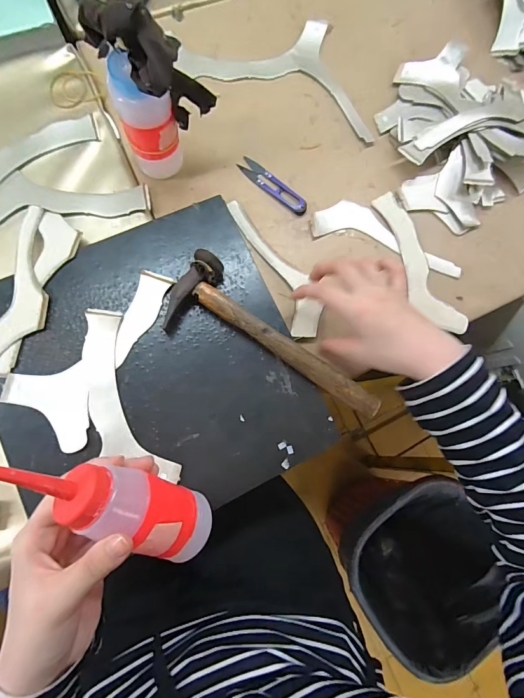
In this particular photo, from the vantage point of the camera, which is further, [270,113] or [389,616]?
[389,616]

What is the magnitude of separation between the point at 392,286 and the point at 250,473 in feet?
0.761

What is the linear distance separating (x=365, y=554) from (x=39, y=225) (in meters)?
1.027

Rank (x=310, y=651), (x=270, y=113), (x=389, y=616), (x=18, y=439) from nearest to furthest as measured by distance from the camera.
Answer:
1. (x=18, y=439)
2. (x=310, y=651)
3. (x=270, y=113)
4. (x=389, y=616)

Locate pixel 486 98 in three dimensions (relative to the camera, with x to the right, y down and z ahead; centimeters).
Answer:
(29.1, -32.5, 47.1)

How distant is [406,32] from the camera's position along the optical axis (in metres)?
0.486

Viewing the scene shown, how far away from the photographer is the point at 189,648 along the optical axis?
14.57 inches

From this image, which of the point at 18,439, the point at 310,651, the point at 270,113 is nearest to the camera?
the point at 18,439

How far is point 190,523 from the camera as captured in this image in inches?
10.24

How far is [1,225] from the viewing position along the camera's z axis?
0.394 m

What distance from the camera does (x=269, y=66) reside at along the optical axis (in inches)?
18.55

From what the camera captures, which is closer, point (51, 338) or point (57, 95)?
point (51, 338)

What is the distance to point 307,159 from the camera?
0.454 m

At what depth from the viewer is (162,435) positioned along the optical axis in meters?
0.358

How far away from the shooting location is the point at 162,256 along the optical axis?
1.272 ft

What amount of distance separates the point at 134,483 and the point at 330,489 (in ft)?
2.934

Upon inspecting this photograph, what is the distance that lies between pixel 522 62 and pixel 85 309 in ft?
2.149

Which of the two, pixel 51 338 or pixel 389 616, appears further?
pixel 389 616

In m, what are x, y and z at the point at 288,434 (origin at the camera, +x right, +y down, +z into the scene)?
(0.027, 0.087, 0.368)

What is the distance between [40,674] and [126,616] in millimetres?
196

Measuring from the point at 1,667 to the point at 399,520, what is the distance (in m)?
0.961

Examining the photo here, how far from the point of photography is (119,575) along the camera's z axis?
39.7 centimetres

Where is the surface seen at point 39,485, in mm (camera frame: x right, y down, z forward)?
(-122, 75, 199)
